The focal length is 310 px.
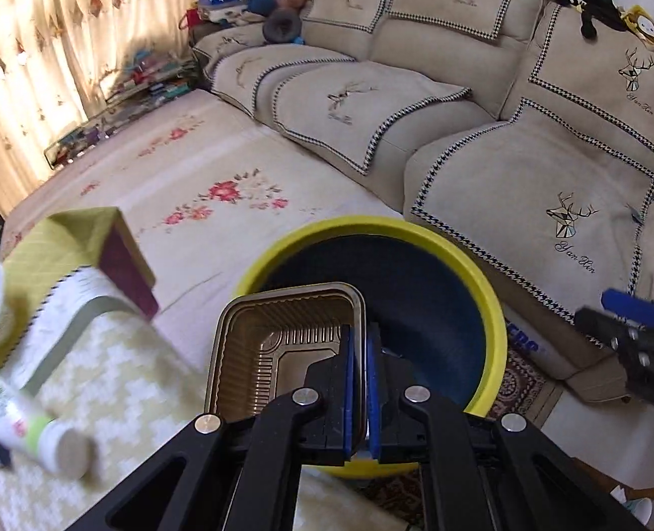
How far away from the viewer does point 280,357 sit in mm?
145

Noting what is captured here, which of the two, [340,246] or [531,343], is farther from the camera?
[531,343]

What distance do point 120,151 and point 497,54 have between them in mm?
1968

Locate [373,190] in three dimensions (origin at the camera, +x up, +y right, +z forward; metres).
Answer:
(0.242, 0.148, 0.966)

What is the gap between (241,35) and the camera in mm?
1441

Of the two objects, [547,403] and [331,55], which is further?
[331,55]

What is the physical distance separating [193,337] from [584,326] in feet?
2.65

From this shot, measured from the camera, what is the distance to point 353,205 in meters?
0.99

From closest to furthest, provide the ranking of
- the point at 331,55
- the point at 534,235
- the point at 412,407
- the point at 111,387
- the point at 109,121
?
the point at 412,407 < the point at 111,387 < the point at 534,235 < the point at 331,55 < the point at 109,121

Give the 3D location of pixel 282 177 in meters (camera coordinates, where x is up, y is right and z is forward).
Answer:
(0.324, -0.168, 1.113)

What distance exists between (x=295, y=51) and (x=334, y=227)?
4.930 feet

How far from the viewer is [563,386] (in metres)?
0.72

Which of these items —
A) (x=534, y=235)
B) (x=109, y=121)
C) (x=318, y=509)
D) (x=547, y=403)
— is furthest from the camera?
(x=109, y=121)

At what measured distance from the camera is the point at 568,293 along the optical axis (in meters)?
0.52

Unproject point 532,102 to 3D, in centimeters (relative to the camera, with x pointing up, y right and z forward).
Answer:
(58.0, 71.3, 80.1)

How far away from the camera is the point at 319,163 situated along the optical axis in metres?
1.15

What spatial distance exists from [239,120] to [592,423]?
6.597ft

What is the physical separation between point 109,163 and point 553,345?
2141mm

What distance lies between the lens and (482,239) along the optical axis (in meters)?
0.66

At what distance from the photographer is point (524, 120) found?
84.5cm

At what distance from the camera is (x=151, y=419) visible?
15.6cm

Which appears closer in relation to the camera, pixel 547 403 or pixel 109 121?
pixel 547 403

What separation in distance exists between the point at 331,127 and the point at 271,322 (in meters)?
0.92
